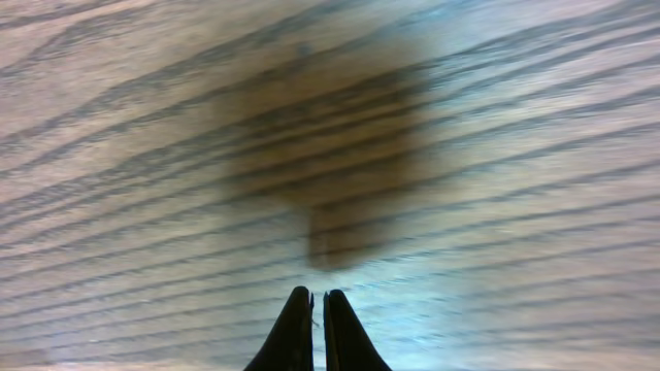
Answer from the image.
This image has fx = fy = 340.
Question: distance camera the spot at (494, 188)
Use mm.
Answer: 94

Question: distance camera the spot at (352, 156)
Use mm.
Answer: 96

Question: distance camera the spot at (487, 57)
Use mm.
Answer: 85

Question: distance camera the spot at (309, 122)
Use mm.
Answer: 95

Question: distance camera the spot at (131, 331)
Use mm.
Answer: 125

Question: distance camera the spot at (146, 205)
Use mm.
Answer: 109

